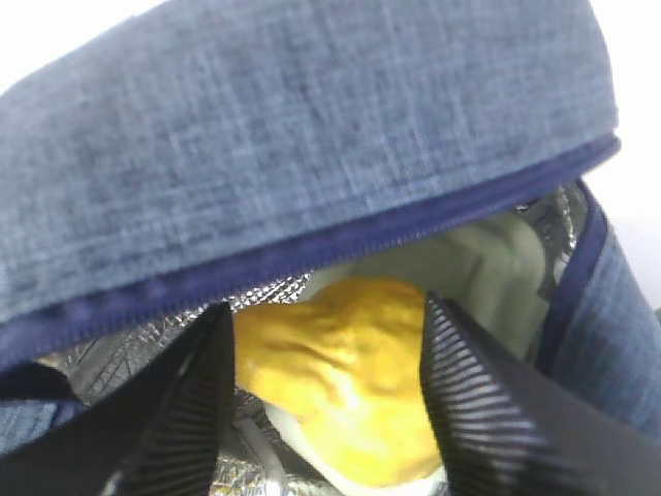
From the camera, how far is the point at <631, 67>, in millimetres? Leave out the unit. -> 286
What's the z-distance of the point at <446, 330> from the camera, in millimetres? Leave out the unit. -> 102
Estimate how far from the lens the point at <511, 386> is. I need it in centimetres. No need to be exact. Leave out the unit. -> 8
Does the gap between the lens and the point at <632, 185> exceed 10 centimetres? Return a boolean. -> True
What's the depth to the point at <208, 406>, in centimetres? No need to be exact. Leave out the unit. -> 10
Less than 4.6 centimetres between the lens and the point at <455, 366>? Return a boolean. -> False
